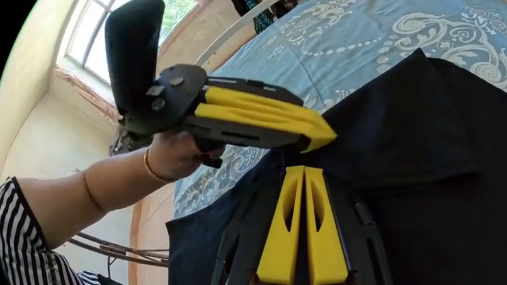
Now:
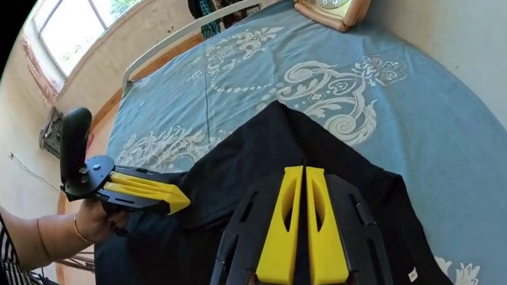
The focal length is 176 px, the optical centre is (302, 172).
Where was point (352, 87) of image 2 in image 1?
[475, 35]
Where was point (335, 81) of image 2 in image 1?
[454, 29]
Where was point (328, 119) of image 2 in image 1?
[471, 66]
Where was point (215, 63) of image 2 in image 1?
[297, 35]
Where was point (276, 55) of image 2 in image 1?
[370, 14]
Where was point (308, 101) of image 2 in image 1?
[439, 49]
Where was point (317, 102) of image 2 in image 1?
[449, 50]
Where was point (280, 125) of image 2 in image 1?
[428, 70]
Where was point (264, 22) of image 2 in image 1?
out of view
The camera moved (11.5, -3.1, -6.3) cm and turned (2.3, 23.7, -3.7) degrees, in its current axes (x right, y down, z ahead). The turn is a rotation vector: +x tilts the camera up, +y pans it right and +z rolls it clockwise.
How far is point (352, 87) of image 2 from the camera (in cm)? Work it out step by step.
Same point in image 1: (475, 35)
Lens distortion: too large to triangulate
Estimated depth ≈ 31.5 cm
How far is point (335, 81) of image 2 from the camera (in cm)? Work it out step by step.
Same point in image 1: (454, 29)
Lens distortion: too large to triangulate
Estimated depth ≈ 32.9 cm
